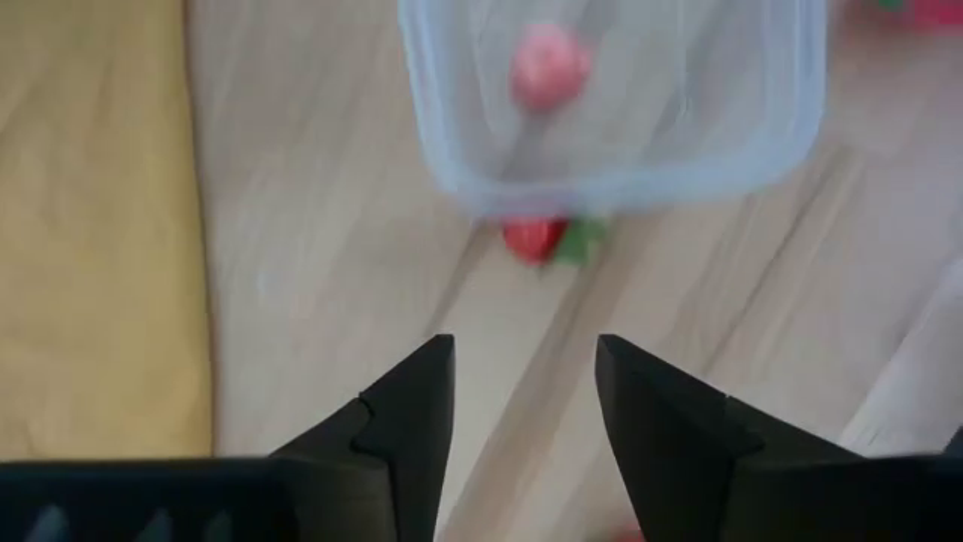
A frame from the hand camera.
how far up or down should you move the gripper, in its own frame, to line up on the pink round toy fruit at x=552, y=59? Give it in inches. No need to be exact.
Up: 3 inches
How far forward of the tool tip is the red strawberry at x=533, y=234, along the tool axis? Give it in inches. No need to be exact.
About 4 inches
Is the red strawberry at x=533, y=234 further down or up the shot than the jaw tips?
Up
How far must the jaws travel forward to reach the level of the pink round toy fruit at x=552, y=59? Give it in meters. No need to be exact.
About 0.11 meters
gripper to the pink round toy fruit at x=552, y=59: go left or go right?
Right
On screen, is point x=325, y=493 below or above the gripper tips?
Below
